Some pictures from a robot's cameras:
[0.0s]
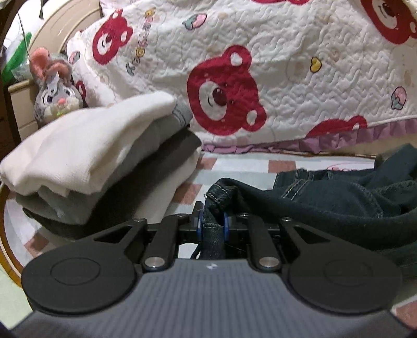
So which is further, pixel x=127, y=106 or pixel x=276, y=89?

Pixel x=276, y=89

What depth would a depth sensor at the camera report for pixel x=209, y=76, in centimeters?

50.8 cm

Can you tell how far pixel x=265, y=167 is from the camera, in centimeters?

46.8 cm

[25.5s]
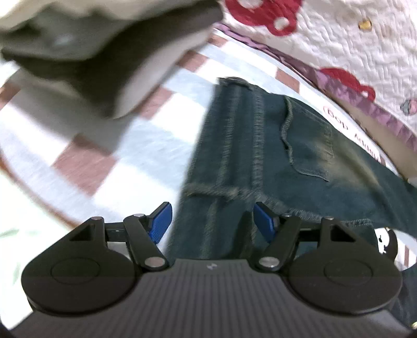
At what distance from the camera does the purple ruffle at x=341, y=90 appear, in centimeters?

43.1 cm

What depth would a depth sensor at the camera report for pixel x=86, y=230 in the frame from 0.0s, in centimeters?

19.1 cm

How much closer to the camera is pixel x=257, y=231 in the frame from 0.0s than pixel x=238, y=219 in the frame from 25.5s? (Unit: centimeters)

10.4 cm

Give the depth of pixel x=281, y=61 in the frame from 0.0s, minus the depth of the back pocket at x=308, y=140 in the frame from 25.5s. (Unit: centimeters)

14.4 cm

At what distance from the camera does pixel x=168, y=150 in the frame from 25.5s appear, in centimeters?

21.9 cm

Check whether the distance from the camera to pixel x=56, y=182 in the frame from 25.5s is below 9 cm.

No

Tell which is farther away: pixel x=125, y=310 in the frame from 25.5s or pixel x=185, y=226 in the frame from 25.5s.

Pixel x=185, y=226 in the frame from 25.5s

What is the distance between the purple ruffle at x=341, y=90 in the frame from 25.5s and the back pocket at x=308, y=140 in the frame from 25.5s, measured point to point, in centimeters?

31.4 cm

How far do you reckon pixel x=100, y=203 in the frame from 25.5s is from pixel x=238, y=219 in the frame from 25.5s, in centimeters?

13.9 cm

